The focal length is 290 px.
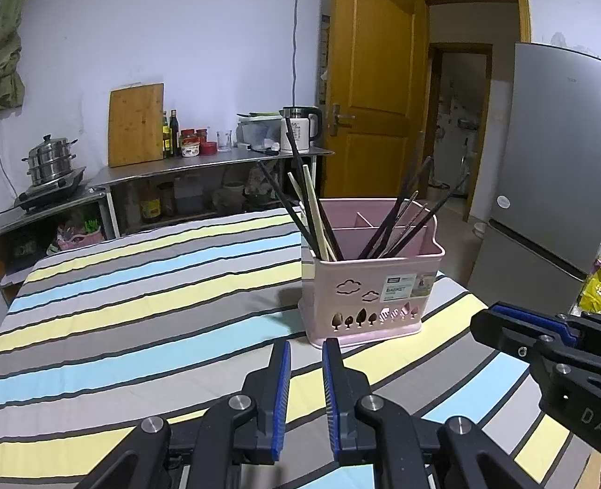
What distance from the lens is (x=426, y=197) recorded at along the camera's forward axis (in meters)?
3.27

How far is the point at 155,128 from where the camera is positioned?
130.3cm

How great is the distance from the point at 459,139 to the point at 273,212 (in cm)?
386.7

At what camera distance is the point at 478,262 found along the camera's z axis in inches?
42.08

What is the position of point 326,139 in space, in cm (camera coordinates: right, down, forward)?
(13.9, -58.5, 151.9)

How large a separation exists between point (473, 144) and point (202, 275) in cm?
422.8

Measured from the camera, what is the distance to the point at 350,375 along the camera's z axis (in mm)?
89

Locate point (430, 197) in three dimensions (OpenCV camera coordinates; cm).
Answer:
(160.5, -61.2, 329.1)

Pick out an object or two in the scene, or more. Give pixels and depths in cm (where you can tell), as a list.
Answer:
- grey fridge (555, 155)
- pink utensil basket (370, 293): 28.4 cm
- striped table (125, 319): 32.6 cm
- wooden door (373, 81): 148.8 cm
- steamer pot (50, 160)
- cutting board (134, 126): 125.5 cm

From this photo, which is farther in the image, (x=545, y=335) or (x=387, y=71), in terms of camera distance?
(x=387, y=71)

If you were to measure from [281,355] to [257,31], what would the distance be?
6.119 feet

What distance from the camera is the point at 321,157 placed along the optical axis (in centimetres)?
159.3

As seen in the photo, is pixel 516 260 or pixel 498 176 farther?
pixel 498 176

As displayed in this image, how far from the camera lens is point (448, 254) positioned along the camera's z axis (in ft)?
6.70

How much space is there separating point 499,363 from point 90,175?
181.9 centimetres

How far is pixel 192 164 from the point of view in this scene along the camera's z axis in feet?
3.88

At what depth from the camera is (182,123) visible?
142.9 centimetres

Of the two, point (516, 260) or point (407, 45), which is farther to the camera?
point (407, 45)
